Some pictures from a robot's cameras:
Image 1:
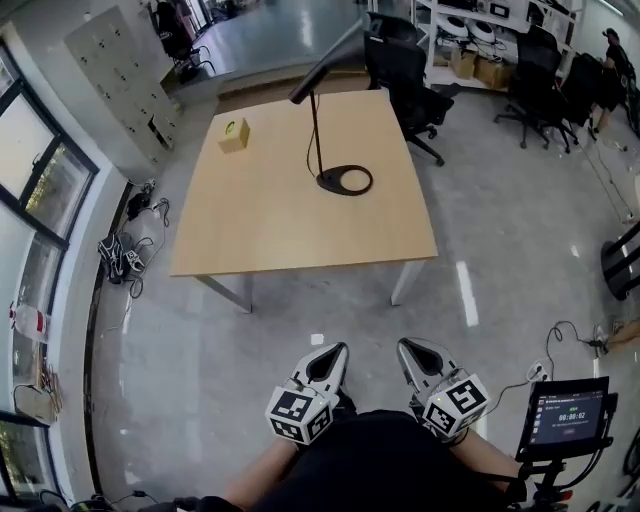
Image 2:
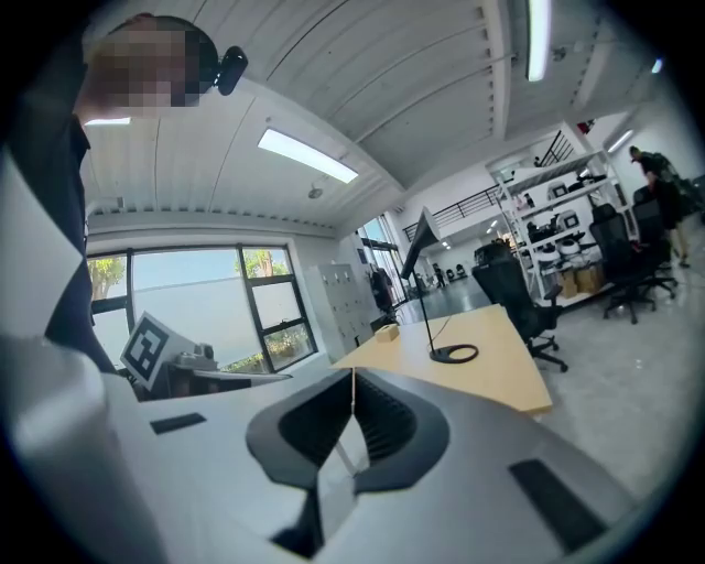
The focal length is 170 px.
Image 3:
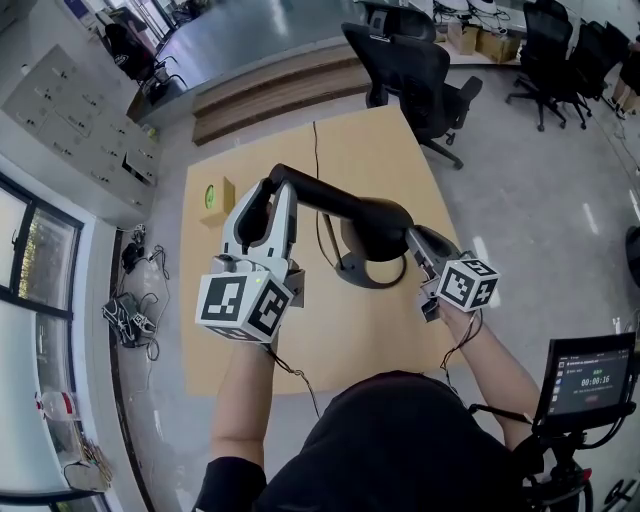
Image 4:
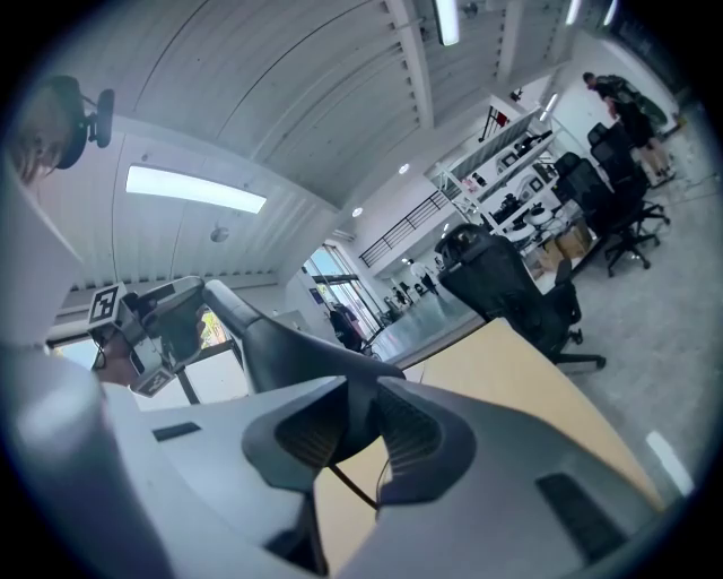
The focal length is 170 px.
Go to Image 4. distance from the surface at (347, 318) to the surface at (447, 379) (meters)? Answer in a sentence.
The Euclidean distance from the surface at (347, 318) to the surface at (447, 379) measures 2.78 meters.
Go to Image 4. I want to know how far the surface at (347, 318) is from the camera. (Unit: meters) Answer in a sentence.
The distance from the camera to the surface at (347, 318) is 3.21 meters.
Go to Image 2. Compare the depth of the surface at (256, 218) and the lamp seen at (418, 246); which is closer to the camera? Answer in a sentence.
Comparing the surface at (256, 218) with the lamp seen at (418, 246), the nearer to the camera is the lamp seen at (418, 246).
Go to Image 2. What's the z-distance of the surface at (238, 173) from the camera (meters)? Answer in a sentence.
The camera is separated from the surface at (238, 173) by 1.43 meters.
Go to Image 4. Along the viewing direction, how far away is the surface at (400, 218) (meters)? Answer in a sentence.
The distance between the lens and the surface at (400, 218) is 4.89 meters.
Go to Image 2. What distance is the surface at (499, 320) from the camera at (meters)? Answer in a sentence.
In camera coordinates, the surface at (499, 320) has a depth of 0.73 meters.
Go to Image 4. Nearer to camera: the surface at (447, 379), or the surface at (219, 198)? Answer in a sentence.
Of the surface at (447, 379) and the surface at (219, 198), the lower depth value goes to the surface at (447, 379).
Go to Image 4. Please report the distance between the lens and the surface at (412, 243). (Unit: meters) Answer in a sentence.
The surface at (412, 243) sits 4.99 meters from the camera.
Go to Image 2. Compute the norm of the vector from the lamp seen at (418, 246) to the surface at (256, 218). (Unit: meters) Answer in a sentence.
The distance from the lamp seen at (418, 246) to the surface at (256, 218) is 2.68 meters.
